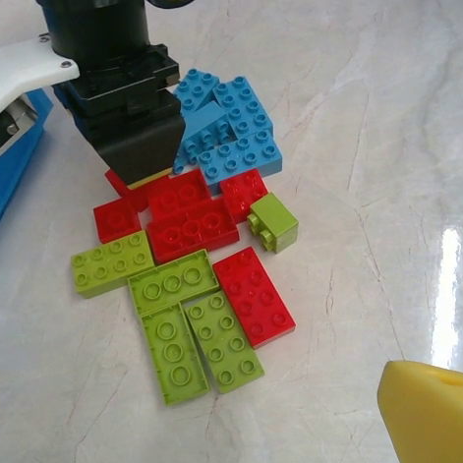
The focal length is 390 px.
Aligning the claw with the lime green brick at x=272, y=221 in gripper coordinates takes 62 millimetres to the right and 36 millimetres down.
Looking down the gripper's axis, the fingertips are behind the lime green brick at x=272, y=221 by 178 millimetres.
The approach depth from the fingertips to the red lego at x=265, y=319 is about 137 millimetres.
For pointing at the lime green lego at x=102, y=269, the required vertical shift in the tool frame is down.
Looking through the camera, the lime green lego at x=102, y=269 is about 295 millimetres away.
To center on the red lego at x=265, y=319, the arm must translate right.
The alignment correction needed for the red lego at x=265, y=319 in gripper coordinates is 54 millimetres to the right and 89 millimetres down.
